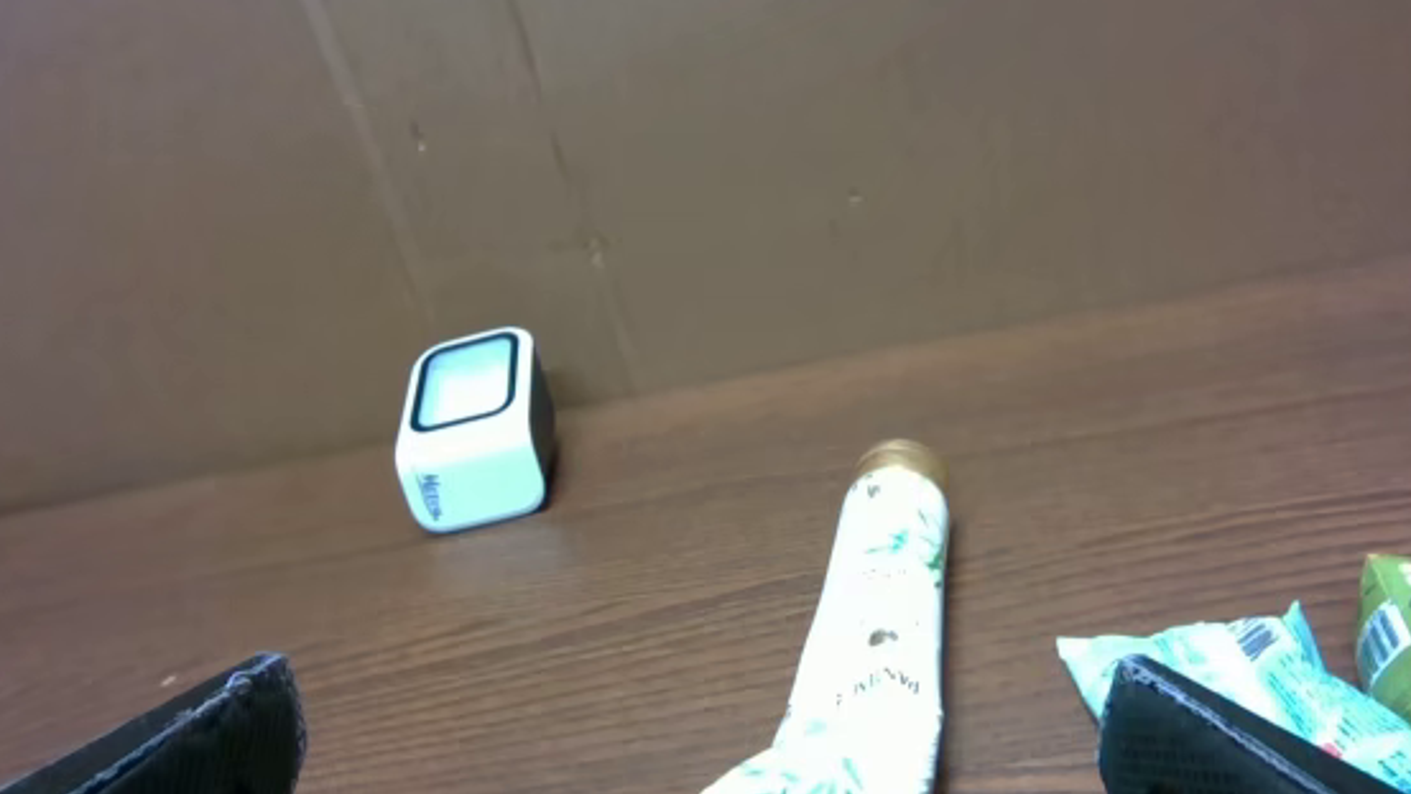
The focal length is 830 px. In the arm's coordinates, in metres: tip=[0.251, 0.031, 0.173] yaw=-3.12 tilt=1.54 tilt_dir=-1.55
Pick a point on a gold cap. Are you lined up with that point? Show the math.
Gold cap: pixel (904, 458)
Going straight down, the gripper lands: below the picture
Gap right in the picture: about 0.064 m
Gap up in the picture: about 0.274 m
Picture right, in the arm's axes = (cos(yaw), sin(yaw)) = (cos(-3.12), sin(-3.12)) = (-1.000, -0.022)
Picture up, in the arm's axes = (-sin(yaw), cos(yaw)) = (0.022, -1.000)
Move = gap right * picture right + gap up * picture up = 0.064 * (-1.000, -0.022) + 0.274 * (0.022, -1.000) = (-0.058, -0.275) m
Target = tip + move = (0.251, 0.031) + (-0.058, -0.275) = (0.193, -0.244) m
Distance to move = sqrt((-0.058)^2 + (-0.275)^2) = 0.281 m
Lined up (within 0.02 m)? 0.281 >= 0.02, so no
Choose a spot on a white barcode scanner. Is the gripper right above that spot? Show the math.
White barcode scanner: pixel (475, 427)
Going straight down, the gripper lands: below the picture
Gap right in the picture: about -0.179 m
Gap up in the picture: about 0.389 m
Picture right, in the arm's axes = (cos(yaw), sin(yaw)) = (cos(-3.12), sin(-3.12)) = (-1.000, -0.022)
Picture up, in the arm's axes = (-sin(yaw), cos(yaw)) = (0.022, -1.000)
Move = gap right * picture right + gap up * picture up = -0.179 * (-1.000, -0.022) + 0.389 * (0.022, -1.000) = (0.188, -0.385) m
Target = tip + move = (0.251, 0.031) + (0.188, -0.385) = (0.439, -0.354) m
Distance to move = sqrt(0.188^2 + (-0.385)^2) = 0.428 m
Lined up (within 0.02 m)? 0.428 >= 0.02, so no
